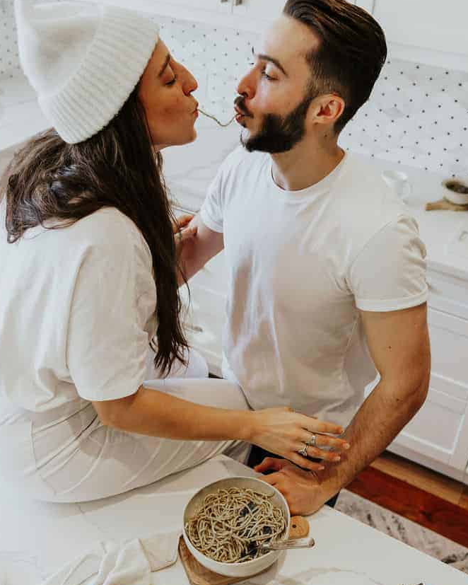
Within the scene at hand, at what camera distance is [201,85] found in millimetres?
2948

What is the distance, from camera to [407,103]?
250cm

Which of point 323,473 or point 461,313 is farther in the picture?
point 461,313

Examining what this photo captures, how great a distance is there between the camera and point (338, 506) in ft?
7.68

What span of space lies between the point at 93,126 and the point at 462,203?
1.58 metres

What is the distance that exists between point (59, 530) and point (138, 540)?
148mm

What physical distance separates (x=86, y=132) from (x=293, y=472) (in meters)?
0.71

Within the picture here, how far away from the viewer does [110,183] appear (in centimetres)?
112

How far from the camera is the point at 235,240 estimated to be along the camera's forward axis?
1.57 m

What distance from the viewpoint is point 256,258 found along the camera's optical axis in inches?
59.8

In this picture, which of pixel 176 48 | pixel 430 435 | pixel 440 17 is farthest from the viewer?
pixel 176 48

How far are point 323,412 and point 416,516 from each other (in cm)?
97

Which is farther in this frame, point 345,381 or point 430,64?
point 430,64

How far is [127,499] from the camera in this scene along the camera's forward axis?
1.22m

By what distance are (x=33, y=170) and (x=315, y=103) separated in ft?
1.87

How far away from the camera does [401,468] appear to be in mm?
2525

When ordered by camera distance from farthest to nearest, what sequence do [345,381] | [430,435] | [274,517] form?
[430,435] → [345,381] → [274,517]

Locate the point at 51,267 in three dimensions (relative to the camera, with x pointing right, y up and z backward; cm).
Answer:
(-29, 4, -106)

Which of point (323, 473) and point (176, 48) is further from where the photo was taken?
point (176, 48)

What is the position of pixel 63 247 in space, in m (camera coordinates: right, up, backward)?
(-0.27, 0.07, -1.06)

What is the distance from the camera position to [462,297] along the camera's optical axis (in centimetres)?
209

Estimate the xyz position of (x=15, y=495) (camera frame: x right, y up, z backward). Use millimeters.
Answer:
(-398, -369, -1211)

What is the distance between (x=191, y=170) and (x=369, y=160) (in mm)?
714
